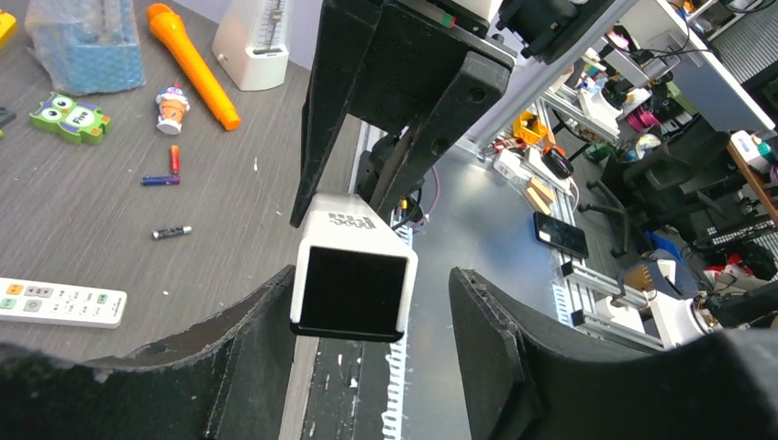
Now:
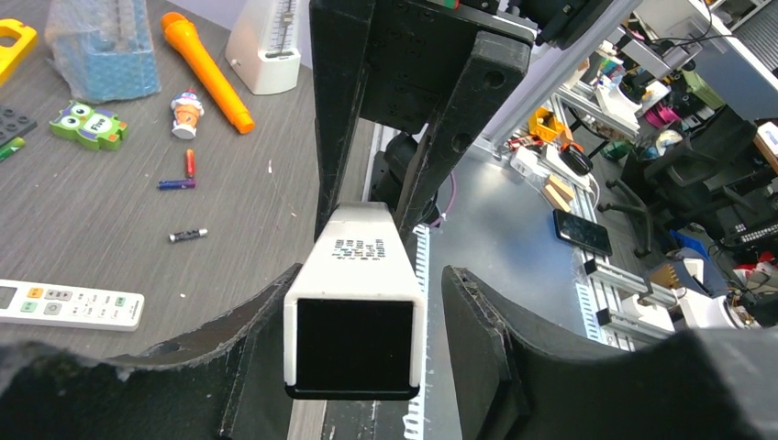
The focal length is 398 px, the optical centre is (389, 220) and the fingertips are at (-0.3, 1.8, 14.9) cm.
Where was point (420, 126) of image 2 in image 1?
[400, 127]
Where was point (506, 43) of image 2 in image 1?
[491, 65]
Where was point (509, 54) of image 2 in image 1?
[492, 75]
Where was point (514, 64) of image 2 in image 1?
[495, 84]
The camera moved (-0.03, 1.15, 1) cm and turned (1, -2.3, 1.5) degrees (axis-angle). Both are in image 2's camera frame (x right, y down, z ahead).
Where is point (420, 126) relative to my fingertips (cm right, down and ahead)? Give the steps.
In image 1: (400, 127)
Lens distortion: small
With the camera's turn undone = (400, 127) rotated by (-1, 2.3, -1.5) degrees = (414, 134)
Disparity in y = 134 - 126 = 8 px, too small to triangulate
Depth by eye ≈ 21.5 cm
Right of the camera = (x - centre x) × depth / focal length = (420 - 389) × 21.5 / 398 = 1.7 cm
Down from the camera = (y - centre y) × depth / focal length = (126 - 220) × 21.5 / 398 = -5.1 cm
Offset = (right, down, depth) - fingertips = (1.7, -5.1, 21.5) - (-0.3, 1.8, 14.9) = (2.0, -6.9, 6.6) cm
Between the fingers? no
